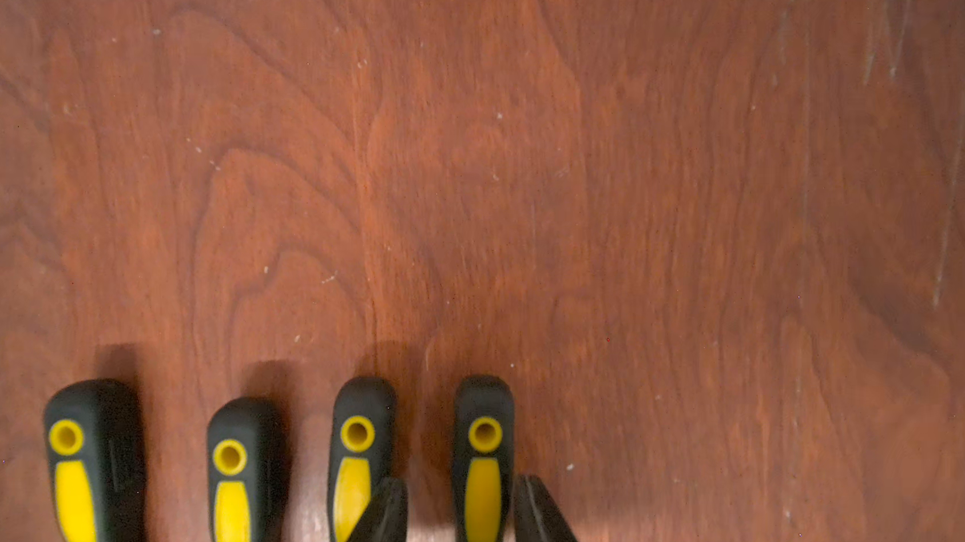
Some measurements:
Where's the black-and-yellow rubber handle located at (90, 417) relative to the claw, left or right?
Left, judging by the image.
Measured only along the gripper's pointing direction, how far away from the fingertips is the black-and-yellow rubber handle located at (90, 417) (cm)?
0.9 cm forward.
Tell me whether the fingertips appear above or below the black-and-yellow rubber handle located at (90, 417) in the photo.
In the photo, the fingertips are below the black-and-yellow rubber handle located at (90, 417).
